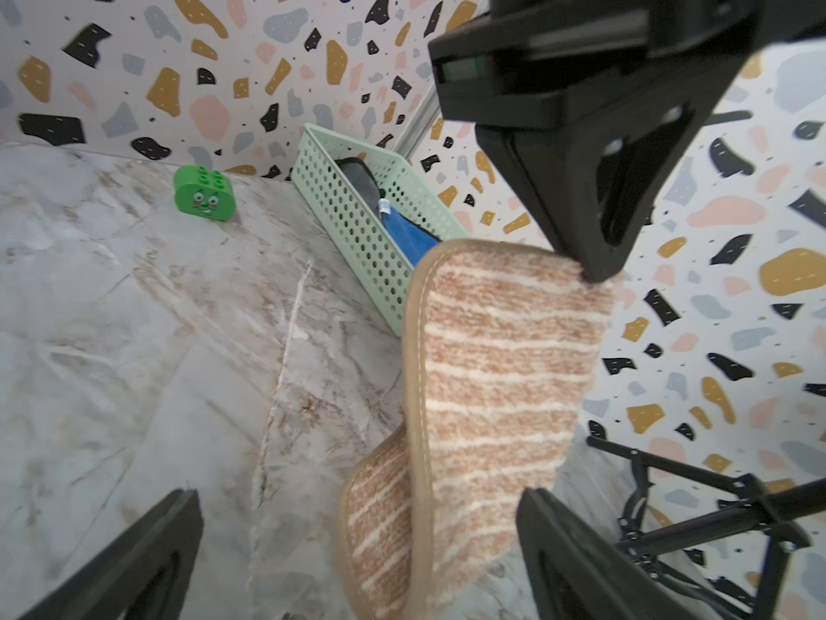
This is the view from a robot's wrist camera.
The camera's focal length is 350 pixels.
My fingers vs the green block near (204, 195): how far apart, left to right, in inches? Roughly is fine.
7in left
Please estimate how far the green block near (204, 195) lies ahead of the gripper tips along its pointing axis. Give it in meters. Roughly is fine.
roughly 0.32m
